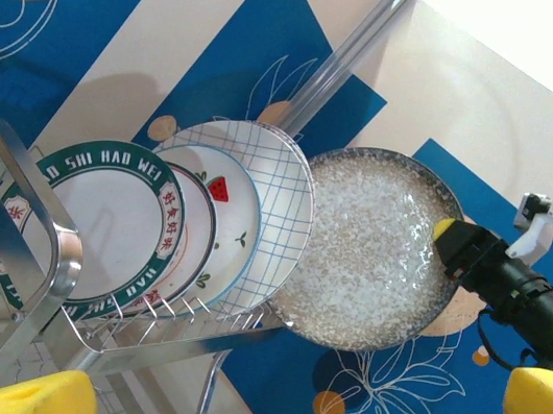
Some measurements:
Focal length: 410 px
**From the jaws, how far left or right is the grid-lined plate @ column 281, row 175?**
left by 1.7 cm

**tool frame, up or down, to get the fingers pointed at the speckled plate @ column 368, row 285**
down

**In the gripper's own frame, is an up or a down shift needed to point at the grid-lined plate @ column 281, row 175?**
down

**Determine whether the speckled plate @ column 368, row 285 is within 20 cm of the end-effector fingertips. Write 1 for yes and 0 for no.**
0

